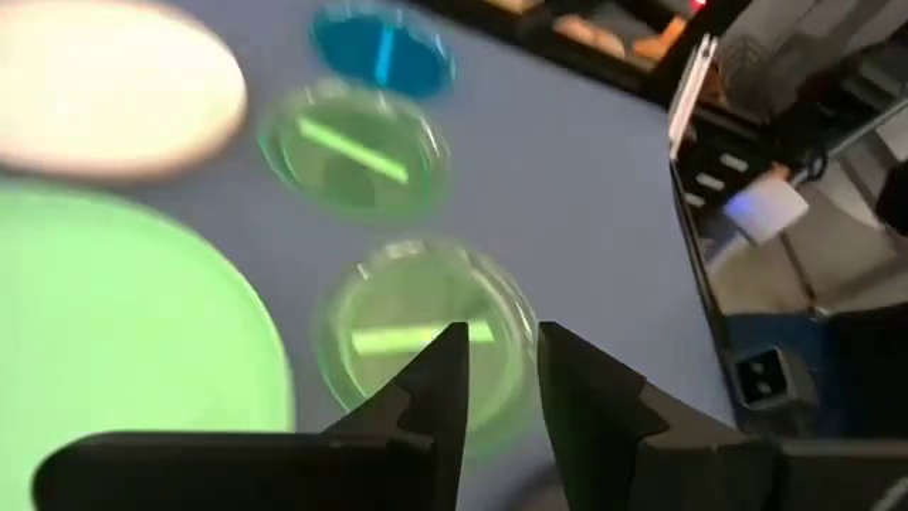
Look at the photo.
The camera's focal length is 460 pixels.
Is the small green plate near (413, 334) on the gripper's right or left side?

left

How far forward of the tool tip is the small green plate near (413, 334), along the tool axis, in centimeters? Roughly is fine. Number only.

18

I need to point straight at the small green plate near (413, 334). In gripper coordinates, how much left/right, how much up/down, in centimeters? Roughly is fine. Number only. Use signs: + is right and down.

-4, 10

